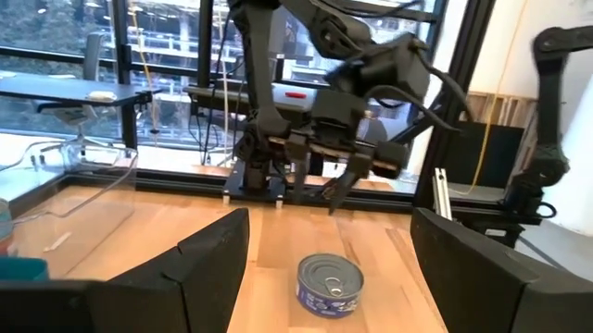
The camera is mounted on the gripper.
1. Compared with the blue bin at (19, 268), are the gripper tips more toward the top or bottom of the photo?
top
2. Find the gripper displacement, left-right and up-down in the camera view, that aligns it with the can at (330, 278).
right: 30 mm / down: 218 mm
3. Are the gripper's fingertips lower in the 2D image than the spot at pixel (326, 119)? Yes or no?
yes
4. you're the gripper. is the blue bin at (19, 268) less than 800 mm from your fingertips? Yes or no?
yes
